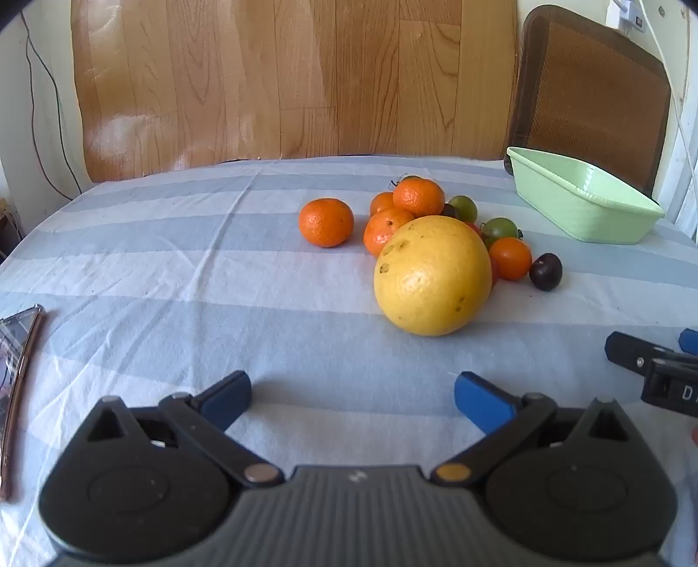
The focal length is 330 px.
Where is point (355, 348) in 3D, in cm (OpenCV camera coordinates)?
(-0.1, 2.5, 17.0)

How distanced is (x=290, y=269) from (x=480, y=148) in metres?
0.407

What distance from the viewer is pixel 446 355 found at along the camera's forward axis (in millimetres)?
166

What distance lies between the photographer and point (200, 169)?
16.74 inches

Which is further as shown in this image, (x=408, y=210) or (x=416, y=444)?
(x=408, y=210)

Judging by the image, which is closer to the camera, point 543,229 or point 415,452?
point 415,452

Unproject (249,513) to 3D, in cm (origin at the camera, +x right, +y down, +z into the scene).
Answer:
(-1.9, 3.7, 4.5)

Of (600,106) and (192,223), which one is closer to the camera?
(192,223)

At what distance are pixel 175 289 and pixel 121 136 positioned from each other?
460mm

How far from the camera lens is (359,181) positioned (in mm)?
357

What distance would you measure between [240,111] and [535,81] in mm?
458

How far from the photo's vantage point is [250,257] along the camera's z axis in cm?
23.1

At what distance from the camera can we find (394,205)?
0.768 ft

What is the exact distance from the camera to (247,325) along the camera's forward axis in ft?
0.592

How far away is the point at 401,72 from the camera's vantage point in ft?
1.262

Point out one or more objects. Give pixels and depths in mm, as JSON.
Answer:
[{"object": "striped tablecloth", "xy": [174, 271], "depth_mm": 219}]

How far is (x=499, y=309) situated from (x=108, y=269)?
0.311 metres

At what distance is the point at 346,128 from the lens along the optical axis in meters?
0.442
